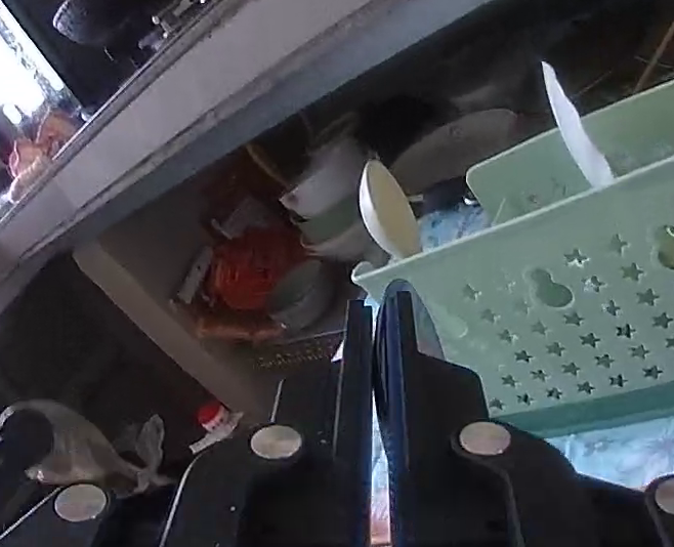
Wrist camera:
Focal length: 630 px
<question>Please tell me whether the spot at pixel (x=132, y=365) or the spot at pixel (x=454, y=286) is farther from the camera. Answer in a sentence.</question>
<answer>Out of the spot at pixel (x=132, y=365) and the spot at pixel (x=454, y=286), the one further from the camera is the spot at pixel (x=132, y=365).</answer>
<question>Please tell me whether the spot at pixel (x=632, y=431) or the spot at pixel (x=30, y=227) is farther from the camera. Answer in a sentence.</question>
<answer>Out of the spot at pixel (x=632, y=431) and the spot at pixel (x=30, y=227), the one further from the camera is the spot at pixel (x=30, y=227).</answer>
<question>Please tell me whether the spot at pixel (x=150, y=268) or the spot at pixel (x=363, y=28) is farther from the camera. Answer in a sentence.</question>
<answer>Out of the spot at pixel (x=150, y=268) and the spot at pixel (x=363, y=28), the one further from the camera is the spot at pixel (x=150, y=268).</answer>
